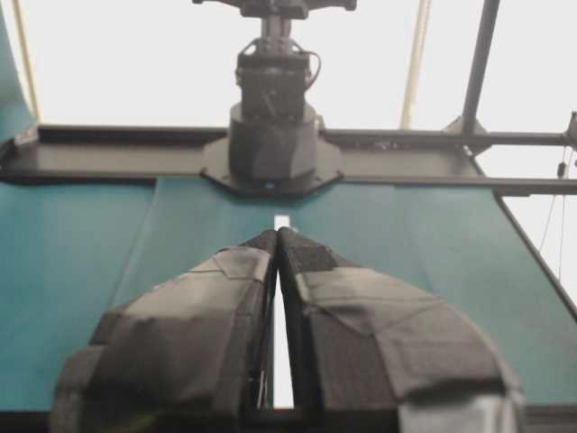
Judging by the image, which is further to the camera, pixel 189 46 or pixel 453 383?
pixel 189 46

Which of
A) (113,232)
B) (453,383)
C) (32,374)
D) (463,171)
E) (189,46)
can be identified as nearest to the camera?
(453,383)

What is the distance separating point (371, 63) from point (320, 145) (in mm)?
545

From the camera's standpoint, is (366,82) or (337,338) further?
(366,82)

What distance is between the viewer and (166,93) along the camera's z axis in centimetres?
126.6

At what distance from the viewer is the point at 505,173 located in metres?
0.788

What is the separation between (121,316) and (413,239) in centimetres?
54.5

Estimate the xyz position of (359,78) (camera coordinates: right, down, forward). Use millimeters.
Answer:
(183, -304, 1292)

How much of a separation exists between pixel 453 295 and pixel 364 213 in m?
0.163

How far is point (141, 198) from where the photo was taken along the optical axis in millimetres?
686

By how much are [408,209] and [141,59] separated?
784mm

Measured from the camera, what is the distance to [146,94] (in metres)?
1.265

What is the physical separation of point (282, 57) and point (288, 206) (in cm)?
16.8

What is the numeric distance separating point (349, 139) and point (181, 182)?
0.276 meters

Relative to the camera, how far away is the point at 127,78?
124.5 cm

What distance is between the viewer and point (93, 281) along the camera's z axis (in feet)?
1.759

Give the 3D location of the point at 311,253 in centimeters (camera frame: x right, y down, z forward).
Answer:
(0.8, 1.0, 13.4)

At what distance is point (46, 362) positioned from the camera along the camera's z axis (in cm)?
44.5

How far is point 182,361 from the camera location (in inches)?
3.45

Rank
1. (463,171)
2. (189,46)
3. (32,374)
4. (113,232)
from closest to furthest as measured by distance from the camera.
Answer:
1. (32,374)
2. (113,232)
3. (463,171)
4. (189,46)

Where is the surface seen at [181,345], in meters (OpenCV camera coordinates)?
(-0.015, 0.021, 0.089)

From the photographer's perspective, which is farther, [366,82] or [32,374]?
[366,82]

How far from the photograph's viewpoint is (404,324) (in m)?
0.094
